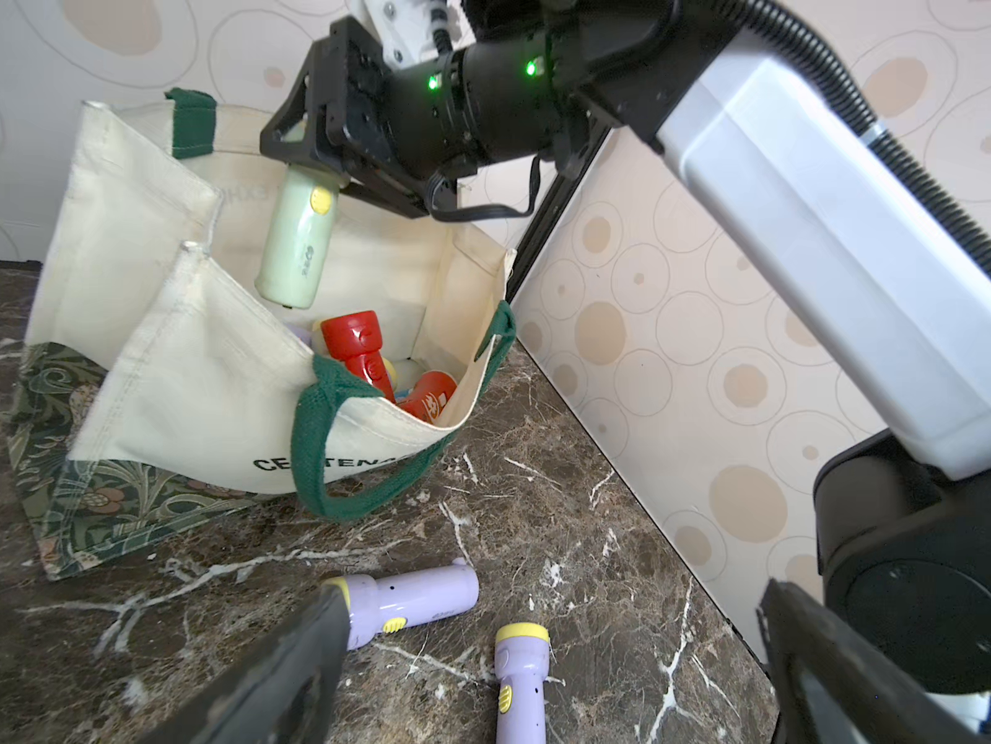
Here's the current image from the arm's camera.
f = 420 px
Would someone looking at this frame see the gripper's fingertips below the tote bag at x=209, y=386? yes
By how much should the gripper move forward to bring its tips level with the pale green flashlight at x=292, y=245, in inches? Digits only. 7
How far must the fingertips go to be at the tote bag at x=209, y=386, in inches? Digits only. 9
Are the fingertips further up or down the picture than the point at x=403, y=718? up
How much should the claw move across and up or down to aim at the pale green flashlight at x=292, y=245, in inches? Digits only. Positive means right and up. -6, 2
